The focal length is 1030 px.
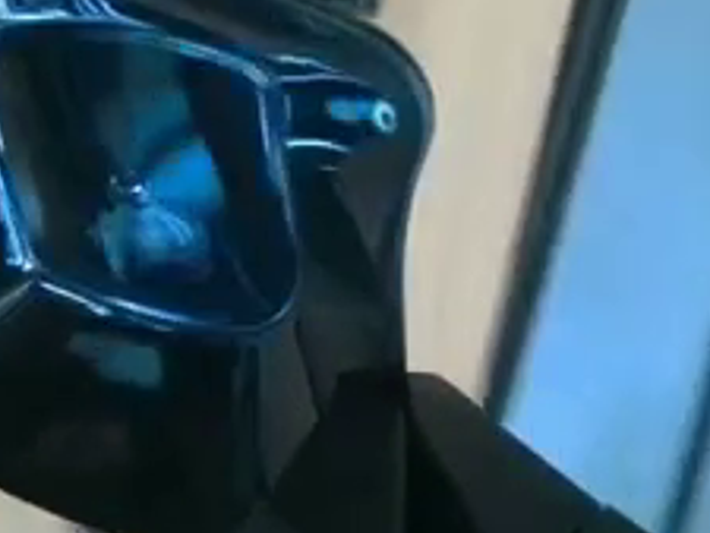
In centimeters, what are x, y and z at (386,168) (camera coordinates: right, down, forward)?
(0.3, -1.1, 11.7)

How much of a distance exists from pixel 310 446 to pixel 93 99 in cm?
5.3

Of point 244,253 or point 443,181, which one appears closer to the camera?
point 244,253

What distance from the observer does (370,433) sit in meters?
0.086

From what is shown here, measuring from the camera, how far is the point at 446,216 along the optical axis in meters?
0.406

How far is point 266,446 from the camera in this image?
0.128 metres

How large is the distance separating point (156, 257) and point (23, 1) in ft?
0.108

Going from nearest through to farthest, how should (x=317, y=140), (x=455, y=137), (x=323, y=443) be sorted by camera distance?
(x=323, y=443) → (x=317, y=140) → (x=455, y=137)

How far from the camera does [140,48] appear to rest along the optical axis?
0.112 m

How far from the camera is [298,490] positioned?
0.247 feet

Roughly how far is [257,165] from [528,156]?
321 millimetres

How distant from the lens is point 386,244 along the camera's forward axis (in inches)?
4.67

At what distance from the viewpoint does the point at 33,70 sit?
114mm

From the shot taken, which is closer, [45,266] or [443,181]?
[45,266]

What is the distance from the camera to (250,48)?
11.2 cm

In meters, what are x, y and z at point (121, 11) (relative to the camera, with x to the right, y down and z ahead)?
(-0.026, -0.028, 0.111)

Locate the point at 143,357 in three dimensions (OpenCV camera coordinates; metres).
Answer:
(-0.026, 0.011, 0.126)

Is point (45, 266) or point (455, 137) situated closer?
point (45, 266)

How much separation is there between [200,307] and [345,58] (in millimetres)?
34

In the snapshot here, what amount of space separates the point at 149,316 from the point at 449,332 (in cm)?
30.6

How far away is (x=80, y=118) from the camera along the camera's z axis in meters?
0.116

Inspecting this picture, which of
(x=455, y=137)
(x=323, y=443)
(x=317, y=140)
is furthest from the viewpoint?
(x=455, y=137)

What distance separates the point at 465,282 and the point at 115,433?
0.300m
